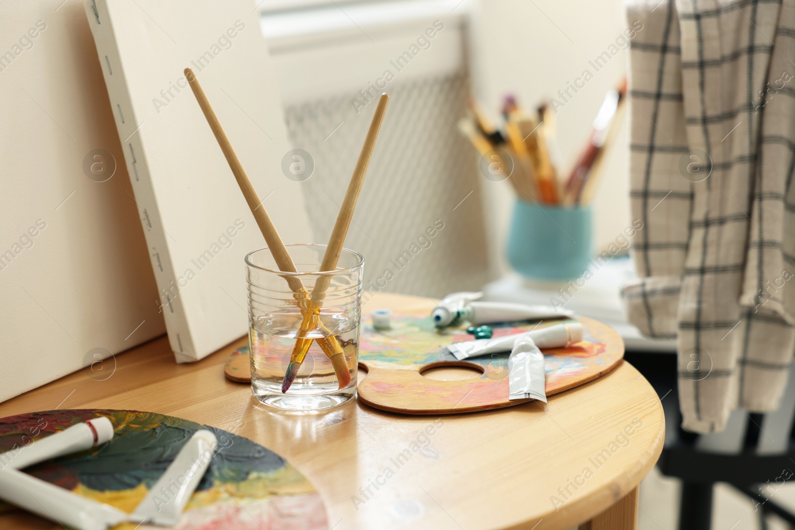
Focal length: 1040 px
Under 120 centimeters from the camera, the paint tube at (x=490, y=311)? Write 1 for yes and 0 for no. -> 1
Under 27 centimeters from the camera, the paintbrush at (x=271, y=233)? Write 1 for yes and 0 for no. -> 0
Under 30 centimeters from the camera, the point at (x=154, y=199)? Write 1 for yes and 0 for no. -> 0
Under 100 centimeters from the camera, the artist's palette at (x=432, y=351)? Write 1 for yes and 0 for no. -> 1
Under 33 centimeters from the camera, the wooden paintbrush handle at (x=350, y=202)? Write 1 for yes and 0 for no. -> 0
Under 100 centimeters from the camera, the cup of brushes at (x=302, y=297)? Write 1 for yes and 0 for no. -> 1
